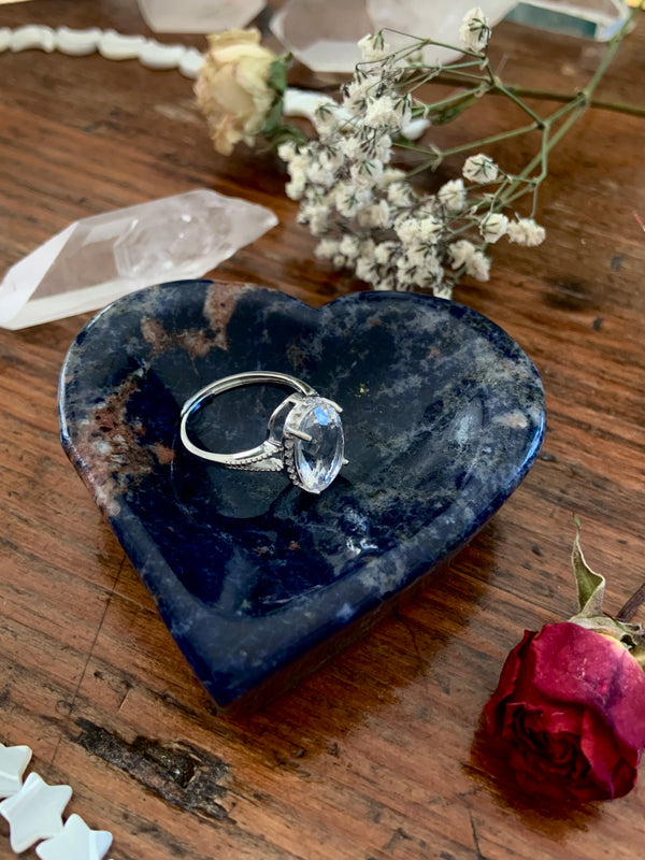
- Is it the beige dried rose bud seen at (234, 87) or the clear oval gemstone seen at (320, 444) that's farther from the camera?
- It would be the beige dried rose bud.
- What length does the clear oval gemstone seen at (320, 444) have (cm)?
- 1.4 centimeters, roughly.
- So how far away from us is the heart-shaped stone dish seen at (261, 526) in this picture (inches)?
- Estimated at 8.1 inches.
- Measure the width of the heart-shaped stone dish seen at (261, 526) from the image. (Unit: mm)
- Looks like 69 millimeters.
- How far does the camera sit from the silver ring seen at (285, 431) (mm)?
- Roughly 206 millimeters from the viewpoint.
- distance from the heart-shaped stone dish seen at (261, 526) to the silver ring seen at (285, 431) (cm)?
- 1.5 centimeters
